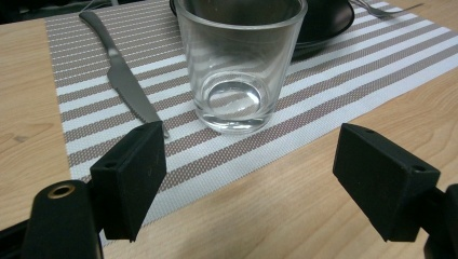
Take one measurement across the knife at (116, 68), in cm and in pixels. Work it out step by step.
Real size ≈ 2.0 cm
Opposite edges: (107, 74), (126, 63)
Size in the image = sqrt((126 - 107)^2 + (74 - 63)^2) = 22 px
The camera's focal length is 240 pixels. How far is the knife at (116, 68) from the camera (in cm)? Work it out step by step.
Distance = focal length * real size / size in the image = 240 * 2.0 / 22 = 21.8 cm
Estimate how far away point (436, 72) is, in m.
0.24
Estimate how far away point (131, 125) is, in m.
0.18
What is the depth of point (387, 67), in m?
0.24
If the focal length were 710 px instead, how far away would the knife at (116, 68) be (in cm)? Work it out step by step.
Distance = focal length * real size / size in the image = 710 * 2.0 / 22 = 64.5 cm
